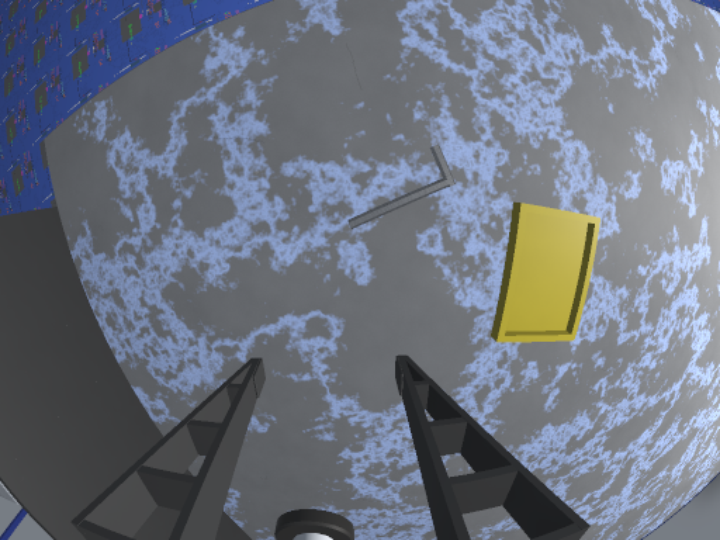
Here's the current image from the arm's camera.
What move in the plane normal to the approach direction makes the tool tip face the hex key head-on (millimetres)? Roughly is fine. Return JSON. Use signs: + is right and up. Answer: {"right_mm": 52, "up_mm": 83}
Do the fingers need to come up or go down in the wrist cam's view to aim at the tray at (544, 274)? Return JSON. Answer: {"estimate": "up"}
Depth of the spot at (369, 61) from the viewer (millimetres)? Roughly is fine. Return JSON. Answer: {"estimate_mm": 186}
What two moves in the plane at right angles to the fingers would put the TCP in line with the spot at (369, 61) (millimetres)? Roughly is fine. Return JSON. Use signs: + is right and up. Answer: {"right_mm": 25, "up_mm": 175}
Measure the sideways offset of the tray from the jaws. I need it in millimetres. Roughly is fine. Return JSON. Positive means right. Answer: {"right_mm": 160}
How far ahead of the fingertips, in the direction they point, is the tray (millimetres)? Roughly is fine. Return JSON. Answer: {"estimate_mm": 62}
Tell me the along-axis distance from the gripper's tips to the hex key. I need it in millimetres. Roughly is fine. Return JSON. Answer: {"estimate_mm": 63}
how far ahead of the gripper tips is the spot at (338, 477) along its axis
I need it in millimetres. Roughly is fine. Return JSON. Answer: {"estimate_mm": 65}
